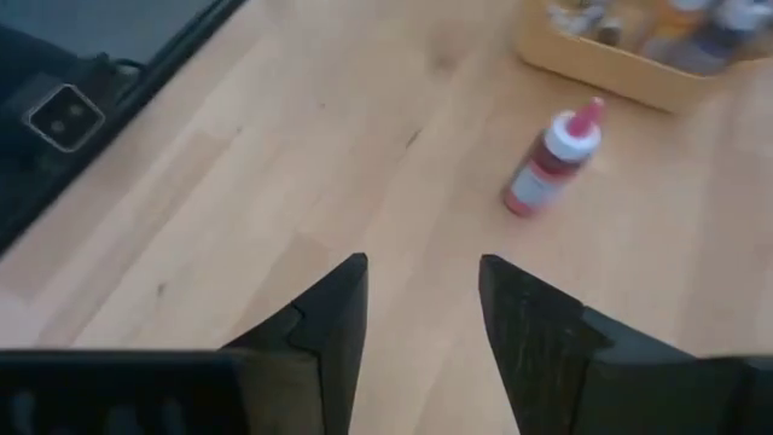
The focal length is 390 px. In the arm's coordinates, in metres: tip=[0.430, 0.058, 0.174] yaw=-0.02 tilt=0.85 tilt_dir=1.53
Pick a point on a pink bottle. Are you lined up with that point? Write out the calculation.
Pink bottle: at (544, 172)
Spot straight below the gripper: (393, 363)
Gap right in the image ≈ 0.096 m
Gap up in the image ≈ 0.110 m
Image right, in the arm's axes = (cos(yaw), sin(yaw)) = (cos(-0.02), sin(-0.02)) = (1.000, -0.020)
Image up, in the arm's axes = (-sin(yaw), cos(yaw)) = (0.020, 1.000)
Move = gap right × image right + gap up × image up = 0.096 × (1.000, -0.020) + 0.110 × (0.020, 1.000) = (0.098, 0.108) m
New position = tip + move = (0.430, 0.058) + (0.098, 0.108) = (0.528, 0.166) m
Length of the move = √(0.098² + 0.108²) = 0.146 m
Lined up (within 0.02 m)? 0.146 ≥ 0.02, so no
